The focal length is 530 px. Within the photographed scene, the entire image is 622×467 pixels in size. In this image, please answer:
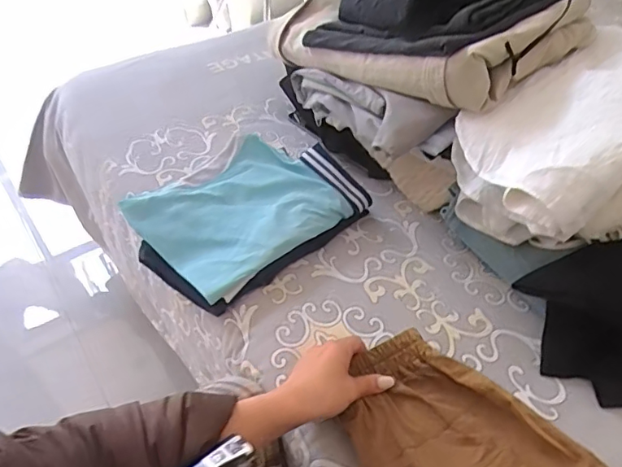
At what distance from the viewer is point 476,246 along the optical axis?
0.701 meters

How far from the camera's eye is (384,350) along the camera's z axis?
59.4cm

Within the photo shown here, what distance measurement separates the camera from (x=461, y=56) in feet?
2.076

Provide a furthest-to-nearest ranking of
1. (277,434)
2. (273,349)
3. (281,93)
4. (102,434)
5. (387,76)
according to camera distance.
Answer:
(281,93)
(387,76)
(273,349)
(277,434)
(102,434)

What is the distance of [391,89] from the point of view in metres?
0.734

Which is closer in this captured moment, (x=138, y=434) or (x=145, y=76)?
(x=138, y=434)

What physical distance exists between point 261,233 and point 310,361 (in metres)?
0.242

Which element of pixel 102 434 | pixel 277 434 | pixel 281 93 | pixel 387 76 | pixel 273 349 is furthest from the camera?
pixel 281 93

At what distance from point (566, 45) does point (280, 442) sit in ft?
2.070

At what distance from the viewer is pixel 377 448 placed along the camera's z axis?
52.2 cm

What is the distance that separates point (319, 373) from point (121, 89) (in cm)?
83.0

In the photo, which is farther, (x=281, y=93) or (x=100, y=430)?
(x=281, y=93)

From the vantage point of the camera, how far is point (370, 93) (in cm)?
75.8

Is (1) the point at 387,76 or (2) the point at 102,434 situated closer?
(2) the point at 102,434

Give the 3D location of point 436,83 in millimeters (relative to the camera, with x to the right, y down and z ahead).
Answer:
(161, -193, 667)

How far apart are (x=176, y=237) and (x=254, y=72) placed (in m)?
0.550

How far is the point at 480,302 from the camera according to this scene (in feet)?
2.248

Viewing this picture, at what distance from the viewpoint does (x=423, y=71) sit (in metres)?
0.671

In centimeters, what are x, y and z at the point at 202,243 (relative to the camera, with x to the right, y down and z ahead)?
(-15.3, 1.4, 76.0)

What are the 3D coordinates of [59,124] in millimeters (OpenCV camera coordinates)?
(-546, -237, 1184)

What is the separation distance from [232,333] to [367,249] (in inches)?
8.81

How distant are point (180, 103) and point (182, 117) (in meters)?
0.028

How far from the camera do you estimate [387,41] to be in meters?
0.722
